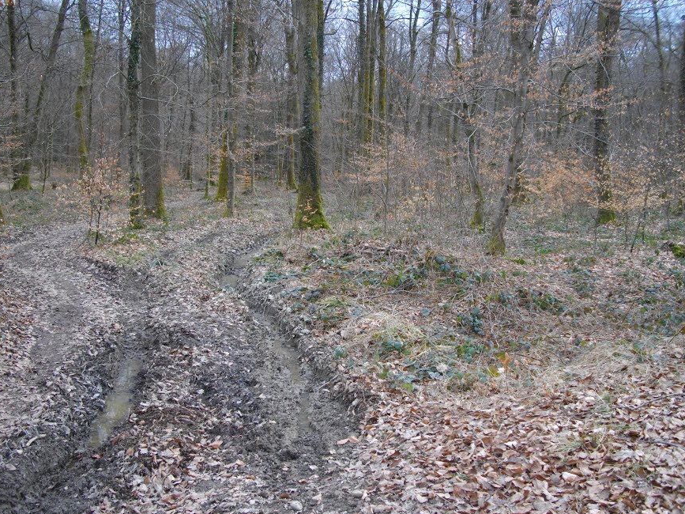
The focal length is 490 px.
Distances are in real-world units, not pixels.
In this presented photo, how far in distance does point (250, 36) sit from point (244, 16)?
7.02m

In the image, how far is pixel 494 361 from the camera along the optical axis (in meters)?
7.02

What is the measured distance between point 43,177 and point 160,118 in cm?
1702

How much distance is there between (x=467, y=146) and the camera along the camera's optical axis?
1268 cm

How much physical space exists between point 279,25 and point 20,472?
2575 cm

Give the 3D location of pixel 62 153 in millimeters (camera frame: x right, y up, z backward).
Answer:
(-20017, 7422, -34195)

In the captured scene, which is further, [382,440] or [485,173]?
[485,173]

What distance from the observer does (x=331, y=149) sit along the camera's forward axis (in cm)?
3444

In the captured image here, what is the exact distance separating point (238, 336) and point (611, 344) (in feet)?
19.5

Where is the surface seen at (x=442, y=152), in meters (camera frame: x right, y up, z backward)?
(3.33, 3.48, -16.62)

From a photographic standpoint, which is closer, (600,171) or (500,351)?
(500,351)

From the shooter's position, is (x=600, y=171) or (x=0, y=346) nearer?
(x=0, y=346)

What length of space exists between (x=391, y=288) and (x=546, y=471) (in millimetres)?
5736

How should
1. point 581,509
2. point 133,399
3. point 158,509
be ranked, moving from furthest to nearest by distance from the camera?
point 133,399 → point 158,509 → point 581,509

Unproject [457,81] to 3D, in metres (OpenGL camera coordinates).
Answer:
(3.20, 4.90, -14.03)

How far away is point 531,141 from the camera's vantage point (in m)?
15.9

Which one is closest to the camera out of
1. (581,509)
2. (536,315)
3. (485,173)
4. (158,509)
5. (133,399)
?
(581,509)

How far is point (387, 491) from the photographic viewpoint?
4.59 metres

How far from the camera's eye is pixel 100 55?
2102cm

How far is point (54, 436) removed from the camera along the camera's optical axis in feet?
17.8

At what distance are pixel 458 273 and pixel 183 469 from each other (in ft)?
20.4

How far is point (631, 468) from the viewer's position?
13.1 feet

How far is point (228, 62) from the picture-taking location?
20301mm
